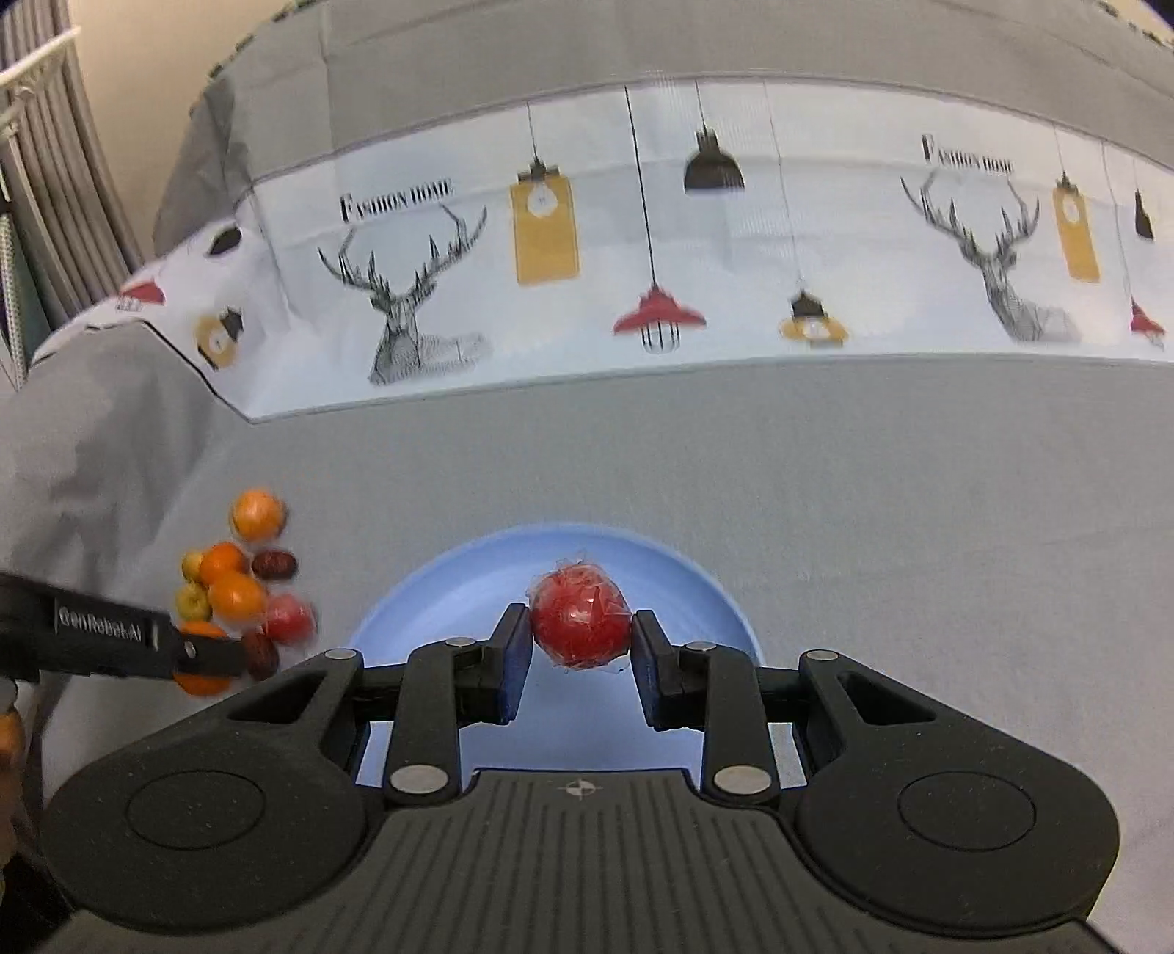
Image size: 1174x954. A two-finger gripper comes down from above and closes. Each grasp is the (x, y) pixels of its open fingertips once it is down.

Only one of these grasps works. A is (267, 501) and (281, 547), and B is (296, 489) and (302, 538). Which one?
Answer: A

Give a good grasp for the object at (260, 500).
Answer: [[233, 539], [298, 521]]

